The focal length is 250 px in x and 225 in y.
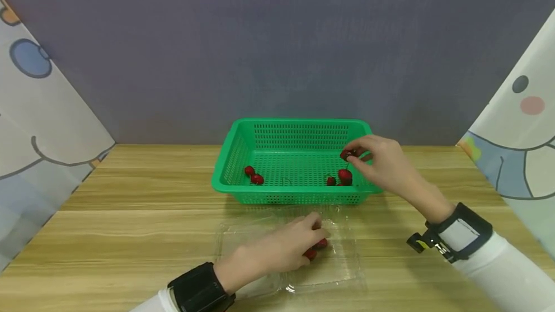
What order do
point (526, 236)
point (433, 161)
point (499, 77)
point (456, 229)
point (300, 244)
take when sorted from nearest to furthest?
point (456, 229) < point (300, 244) < point (526, 236) < point (499, 77) < point (433, 161)

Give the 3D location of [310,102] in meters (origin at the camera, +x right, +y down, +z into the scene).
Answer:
(0.084, -0.149, 0.619)

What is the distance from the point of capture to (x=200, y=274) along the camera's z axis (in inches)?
13.60

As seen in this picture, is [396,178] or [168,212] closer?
[396,178]

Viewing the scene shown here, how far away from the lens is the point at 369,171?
0.382 m

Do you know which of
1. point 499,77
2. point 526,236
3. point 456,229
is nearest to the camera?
point 456,229

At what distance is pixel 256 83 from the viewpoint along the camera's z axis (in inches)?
23.13

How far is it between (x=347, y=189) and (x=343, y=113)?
8.96 inches

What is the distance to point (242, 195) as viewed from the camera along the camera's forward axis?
543 mm

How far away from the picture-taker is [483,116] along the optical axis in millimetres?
587

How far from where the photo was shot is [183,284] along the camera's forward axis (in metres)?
0.337

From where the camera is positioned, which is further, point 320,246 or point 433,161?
point 433,161

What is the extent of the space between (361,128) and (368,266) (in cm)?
35.2

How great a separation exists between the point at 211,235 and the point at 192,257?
0.052 metres

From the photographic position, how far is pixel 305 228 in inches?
15.90

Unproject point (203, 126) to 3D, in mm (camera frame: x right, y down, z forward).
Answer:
(-190, -86, 683)

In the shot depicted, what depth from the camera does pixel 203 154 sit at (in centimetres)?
70.4

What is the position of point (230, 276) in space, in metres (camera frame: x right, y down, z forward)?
(-0.059, 0.171, 0.335)

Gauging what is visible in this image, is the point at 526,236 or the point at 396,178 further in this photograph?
the point at 526,236

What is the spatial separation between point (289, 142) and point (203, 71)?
0.922 feet

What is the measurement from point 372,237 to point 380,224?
38mm

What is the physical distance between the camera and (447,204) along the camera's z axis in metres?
0.326

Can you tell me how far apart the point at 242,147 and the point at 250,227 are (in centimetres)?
22.2
